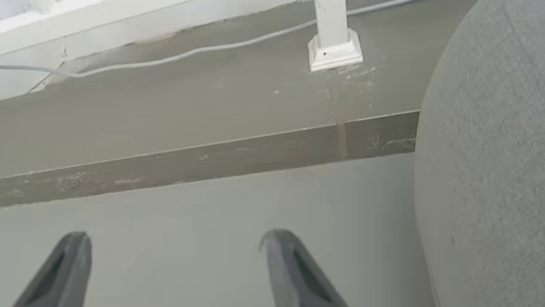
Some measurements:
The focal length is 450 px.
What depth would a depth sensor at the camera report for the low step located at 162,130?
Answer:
26.8 inches
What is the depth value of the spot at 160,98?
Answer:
29.2 inches
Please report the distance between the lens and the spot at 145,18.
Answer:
34.8 inches
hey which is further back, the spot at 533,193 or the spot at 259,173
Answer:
the spot at 259,173
